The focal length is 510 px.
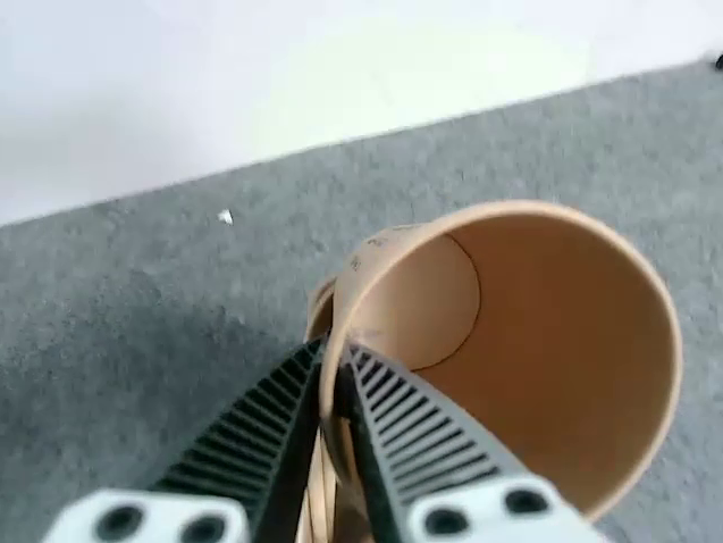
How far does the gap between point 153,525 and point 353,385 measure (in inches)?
1.97

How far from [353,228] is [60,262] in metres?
0.224

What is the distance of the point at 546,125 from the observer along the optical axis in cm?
47.1

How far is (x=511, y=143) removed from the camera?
18.10 inches

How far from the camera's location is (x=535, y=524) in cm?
7.2

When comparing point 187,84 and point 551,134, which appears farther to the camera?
point 551,134

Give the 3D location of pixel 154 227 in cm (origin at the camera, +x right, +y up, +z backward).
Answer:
(-16.3, 3.5, -40.6)

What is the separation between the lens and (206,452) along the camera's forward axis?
0.295ft

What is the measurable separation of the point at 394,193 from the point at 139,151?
0.660ft

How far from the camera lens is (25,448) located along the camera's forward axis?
1.063ft

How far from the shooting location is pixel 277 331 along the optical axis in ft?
1.205

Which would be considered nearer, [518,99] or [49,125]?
[49,125]

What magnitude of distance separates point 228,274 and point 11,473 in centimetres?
18.3

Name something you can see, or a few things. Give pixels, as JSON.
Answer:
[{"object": "paper cup", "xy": [543, 362]}]

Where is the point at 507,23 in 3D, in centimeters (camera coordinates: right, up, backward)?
(11.4, 19.2, -39.9)

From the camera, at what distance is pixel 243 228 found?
0.408 m

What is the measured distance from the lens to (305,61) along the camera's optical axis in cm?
36.8

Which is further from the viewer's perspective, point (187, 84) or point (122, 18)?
point (187, 84)
